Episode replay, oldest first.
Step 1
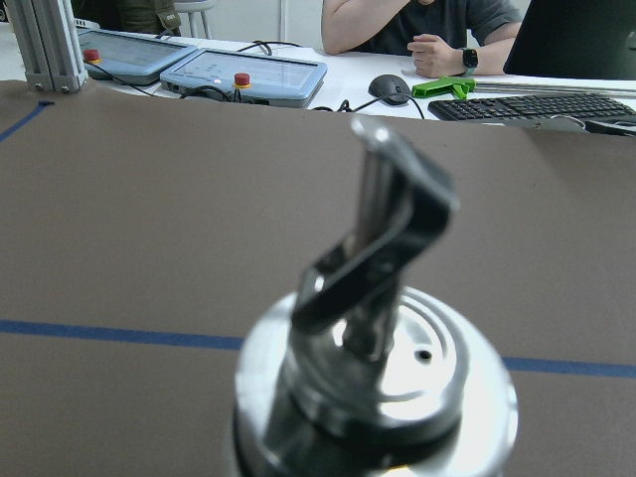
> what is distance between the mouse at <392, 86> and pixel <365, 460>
94.6 cm
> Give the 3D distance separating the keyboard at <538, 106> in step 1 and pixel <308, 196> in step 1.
70.6 cm
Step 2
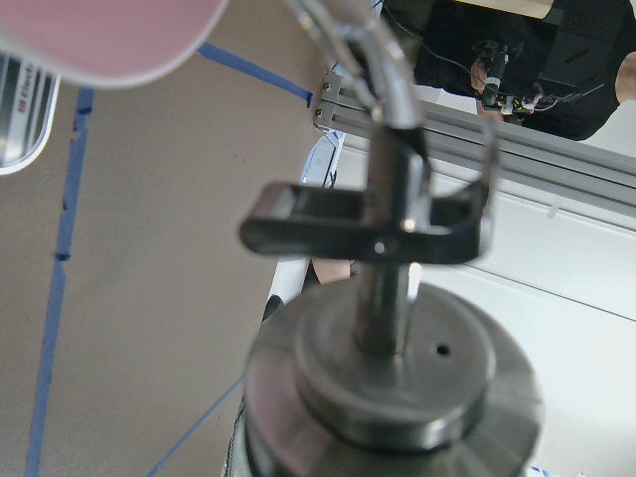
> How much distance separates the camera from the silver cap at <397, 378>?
13.7 cm
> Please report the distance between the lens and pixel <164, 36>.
8.2 cm
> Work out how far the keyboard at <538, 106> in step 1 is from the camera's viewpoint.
93.3 cm
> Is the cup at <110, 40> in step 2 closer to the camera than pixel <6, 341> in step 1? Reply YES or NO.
YES
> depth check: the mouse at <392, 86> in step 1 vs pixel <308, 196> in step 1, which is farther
the mouse at <392, 86> in step 1
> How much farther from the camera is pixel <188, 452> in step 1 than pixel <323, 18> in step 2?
11.2 cm
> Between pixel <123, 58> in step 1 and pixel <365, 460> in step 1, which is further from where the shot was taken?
pixel <123, 58> in step 1
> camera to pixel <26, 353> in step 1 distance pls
27.6 cm
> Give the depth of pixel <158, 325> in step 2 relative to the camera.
37.4 cm
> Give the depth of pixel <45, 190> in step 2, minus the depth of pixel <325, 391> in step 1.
13.5 cm
